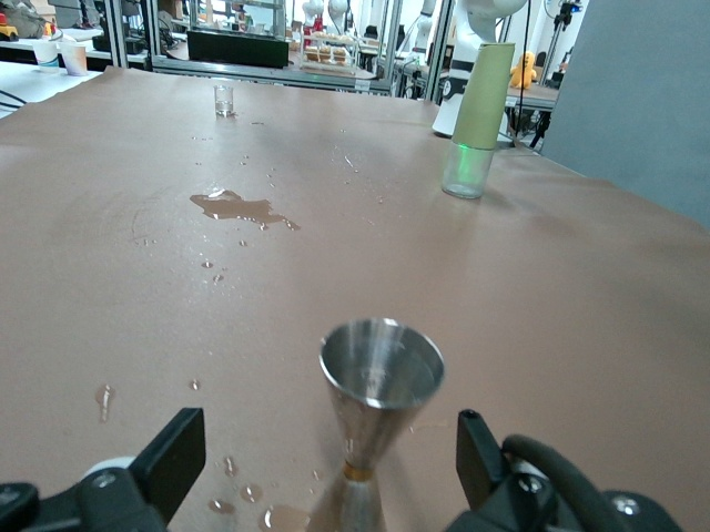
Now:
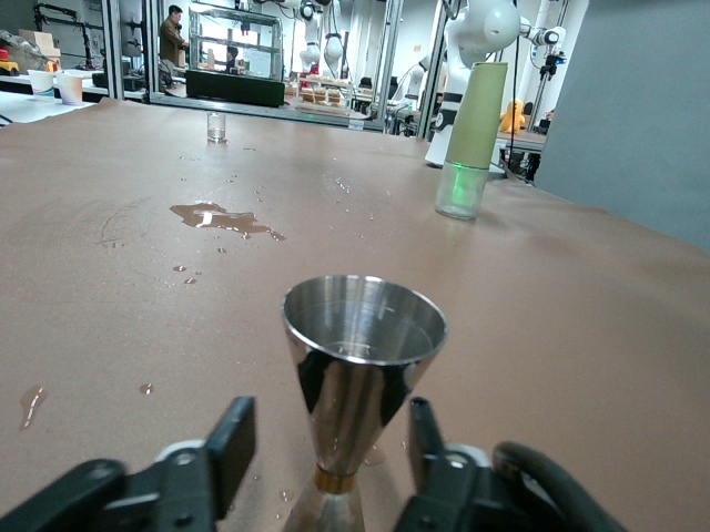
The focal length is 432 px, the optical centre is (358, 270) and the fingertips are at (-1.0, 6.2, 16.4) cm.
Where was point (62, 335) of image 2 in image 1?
[117, 335]
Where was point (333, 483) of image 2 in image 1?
[357, 474]
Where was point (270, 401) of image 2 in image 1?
[298, 393]
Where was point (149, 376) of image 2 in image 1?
[195, 373]
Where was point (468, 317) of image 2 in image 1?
[471, 306]
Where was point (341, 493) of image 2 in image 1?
[363, 481]
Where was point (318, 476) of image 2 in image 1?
[346, 468]
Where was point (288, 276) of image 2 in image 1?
[306, 269]
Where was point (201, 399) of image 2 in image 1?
[241, 393]
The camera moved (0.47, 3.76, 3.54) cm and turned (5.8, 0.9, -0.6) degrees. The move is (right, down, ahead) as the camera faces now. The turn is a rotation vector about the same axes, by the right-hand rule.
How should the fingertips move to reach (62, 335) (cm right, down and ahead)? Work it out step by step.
In image 1: (117, 335)
Lens distortion: small
With the camera's turn undone = (117, 335) rotated by (-5.8, -0.9, 0.6) degrees = (102, 379)
Shift in y = 379 - 335 = 44 px
Pixels from centre = 379 - 270 = 109 px
Depth = (focal length * move down - pixels from centre * move ahead) / shift = (432 * 3.76 - 109 * 3.54) / 44 = (1624.32 - 385.86) / 44 = 1238.46 / 44 = 28.1 cm
Right of the camera ≈ -19.5 cm
Down from the camera ≈ 4.3 cm
From the fingertips = (right, down, depth) - fingertips = (-19.5, 4.3, 28.1) - (-1.0, 6.2, 16.4) = (-18.5, -1.9, 11.7) cm
Would closing now pinch that exact spot? no
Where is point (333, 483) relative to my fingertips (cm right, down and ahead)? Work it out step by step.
In image 1: (357, 474)
Lens distortion: small
With the camera's turn undone = (357, 474) rotated by (-5.8, -0.9, 0.6) degrees = (347, 530)
Shift in y = 530 - 483 = 47 px
Pixels from centre = 530 - 270 = 260 px
Depth = (focal length * move down - pixels from centre * move ahead) / shift = (432 * 3.76 - 260 * 3.54) / 47 = (1624.32 - 920.4) / 47 = 703.92 / 47 = 15.0 cm
Right of the camera = (x - centre x) * depth / focal length = (333 - 358) * 15.0 / 432 = -0.9 cm
Down from the camera = (y - centre y) * depth / focal length = (483 - 270) * 15.0 / 432 = 7.4 cm
From the fingertips = (right, down, depth) - fingertips = (-0.9, 7.4, 15.0) - (-1.0, 6.2, 16.4) = (0.1, 1.2, -1.4) cm
Would closing now pinch that exact spot? maybe
